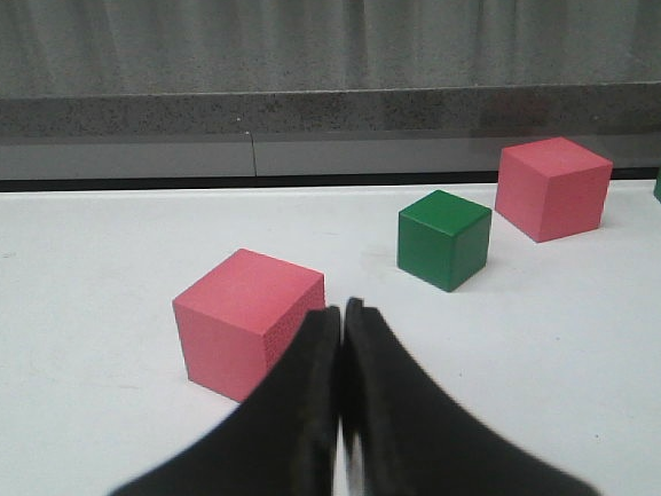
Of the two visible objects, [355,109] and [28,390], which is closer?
[28,390]

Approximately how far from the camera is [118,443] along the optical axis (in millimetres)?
311

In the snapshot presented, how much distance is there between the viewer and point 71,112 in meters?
0.518

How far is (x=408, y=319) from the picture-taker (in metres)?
0.383

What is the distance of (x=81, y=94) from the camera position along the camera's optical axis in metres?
0.517

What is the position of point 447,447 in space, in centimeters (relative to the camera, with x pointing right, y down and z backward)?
(1.4, 2.4, -6.8)

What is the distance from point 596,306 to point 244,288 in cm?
23.8

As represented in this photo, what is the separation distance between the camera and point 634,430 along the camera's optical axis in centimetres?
30.0

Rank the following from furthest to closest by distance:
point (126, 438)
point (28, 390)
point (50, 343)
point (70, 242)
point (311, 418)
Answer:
1. point (70, 242)
2. point (50, 343)
3. point (28, 390)
4. point (126, 438)
5. point (311, 418)

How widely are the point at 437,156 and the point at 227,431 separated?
1.600ft

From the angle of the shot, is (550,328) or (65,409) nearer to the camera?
(65,409)

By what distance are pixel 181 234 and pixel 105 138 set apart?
5.18 inches

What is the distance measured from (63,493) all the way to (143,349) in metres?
0.100

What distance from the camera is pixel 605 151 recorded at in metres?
0.520

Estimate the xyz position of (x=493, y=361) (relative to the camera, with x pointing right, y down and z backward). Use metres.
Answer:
(0.099, 0.069, -0.346)

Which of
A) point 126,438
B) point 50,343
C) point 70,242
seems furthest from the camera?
point 70,242

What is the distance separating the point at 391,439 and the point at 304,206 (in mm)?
457

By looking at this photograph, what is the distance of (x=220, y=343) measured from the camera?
30.9cm

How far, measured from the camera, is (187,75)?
55.8 cm

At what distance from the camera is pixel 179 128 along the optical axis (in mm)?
525

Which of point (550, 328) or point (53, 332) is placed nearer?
point (550, 328)

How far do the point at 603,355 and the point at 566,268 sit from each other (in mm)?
92

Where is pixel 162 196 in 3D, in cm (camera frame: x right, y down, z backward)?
(-16.5, -5.1, -55.4)
